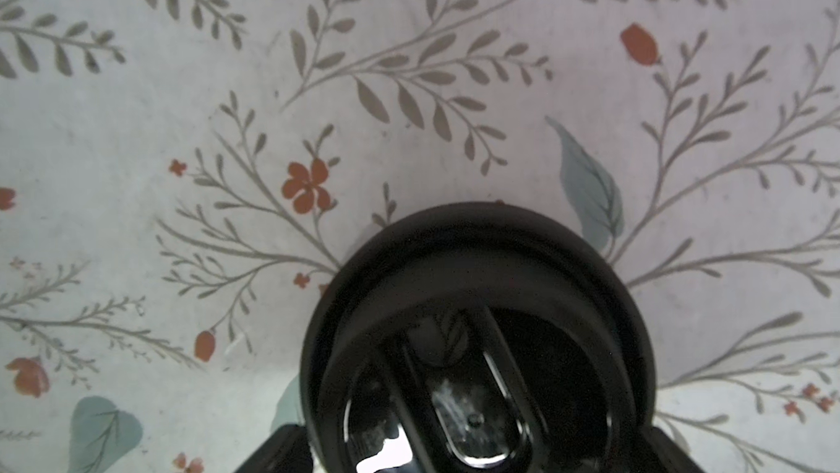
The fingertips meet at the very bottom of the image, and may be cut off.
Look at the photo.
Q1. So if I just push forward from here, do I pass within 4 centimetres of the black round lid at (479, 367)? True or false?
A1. true

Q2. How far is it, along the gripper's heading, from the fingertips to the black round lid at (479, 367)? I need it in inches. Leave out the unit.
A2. 0.3

